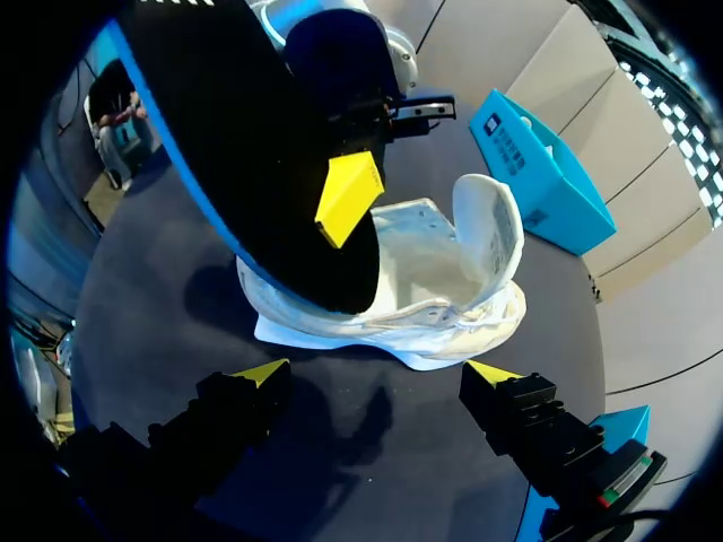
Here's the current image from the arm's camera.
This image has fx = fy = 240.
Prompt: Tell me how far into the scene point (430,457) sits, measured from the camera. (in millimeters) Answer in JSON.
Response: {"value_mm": 188}

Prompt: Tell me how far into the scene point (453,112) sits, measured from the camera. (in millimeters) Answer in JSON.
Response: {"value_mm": 121}

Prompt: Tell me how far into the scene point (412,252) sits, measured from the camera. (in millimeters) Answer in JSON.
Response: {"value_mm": 179}

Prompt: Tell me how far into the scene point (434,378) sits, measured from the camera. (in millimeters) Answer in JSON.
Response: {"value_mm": 226}

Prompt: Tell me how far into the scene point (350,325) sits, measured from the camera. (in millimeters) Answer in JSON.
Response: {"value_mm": 137}

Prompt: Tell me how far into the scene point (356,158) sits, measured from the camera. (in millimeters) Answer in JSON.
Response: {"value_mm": 96}

